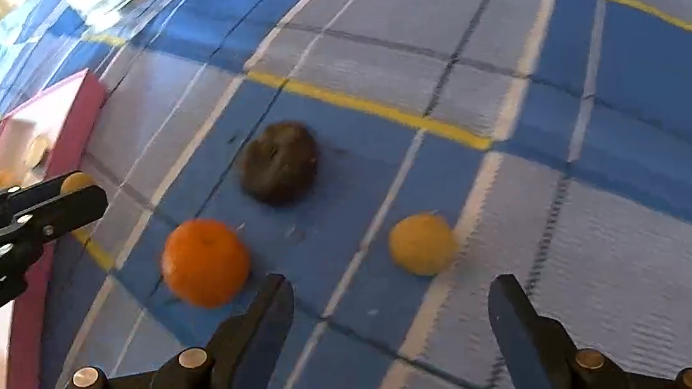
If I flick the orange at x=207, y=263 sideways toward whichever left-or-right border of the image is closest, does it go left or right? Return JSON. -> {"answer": "left"}
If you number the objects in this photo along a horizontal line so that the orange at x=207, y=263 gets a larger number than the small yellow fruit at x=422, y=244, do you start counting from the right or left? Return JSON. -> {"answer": "right"}
